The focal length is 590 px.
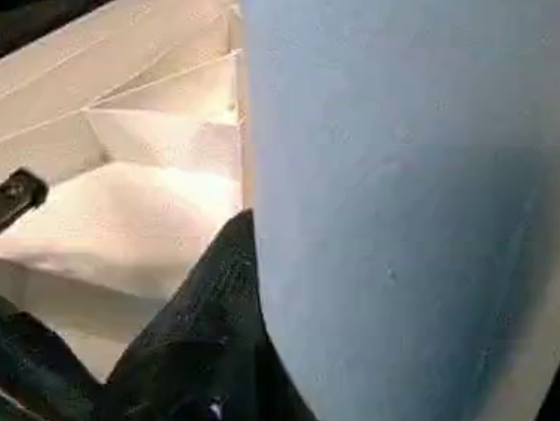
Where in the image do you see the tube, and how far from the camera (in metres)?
(468,134), 0.045 metres

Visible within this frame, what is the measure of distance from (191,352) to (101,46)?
0.43 m

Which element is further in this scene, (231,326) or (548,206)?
(231,326)

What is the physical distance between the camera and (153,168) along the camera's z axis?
0.35 meters

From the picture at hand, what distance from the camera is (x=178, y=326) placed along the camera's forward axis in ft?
0.22

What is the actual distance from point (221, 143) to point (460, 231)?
0.956 feet

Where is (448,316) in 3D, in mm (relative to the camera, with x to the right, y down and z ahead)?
(16, 10, 55)

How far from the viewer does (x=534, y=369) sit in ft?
0.20

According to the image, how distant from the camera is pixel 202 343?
0.214ft

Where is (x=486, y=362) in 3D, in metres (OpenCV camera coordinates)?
(0.021, 0.016, 0.059)

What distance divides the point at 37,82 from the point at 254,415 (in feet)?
1.32

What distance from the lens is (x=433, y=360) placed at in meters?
0.06

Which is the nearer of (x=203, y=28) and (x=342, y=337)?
(x=342, y=337)

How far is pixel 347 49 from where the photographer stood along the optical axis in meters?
0.04

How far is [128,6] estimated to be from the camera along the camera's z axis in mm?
492

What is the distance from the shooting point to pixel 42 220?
0.32 m

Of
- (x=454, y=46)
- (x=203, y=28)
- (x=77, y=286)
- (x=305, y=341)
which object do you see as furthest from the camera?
(x=203, y=28)

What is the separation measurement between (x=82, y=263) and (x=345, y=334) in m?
0.24
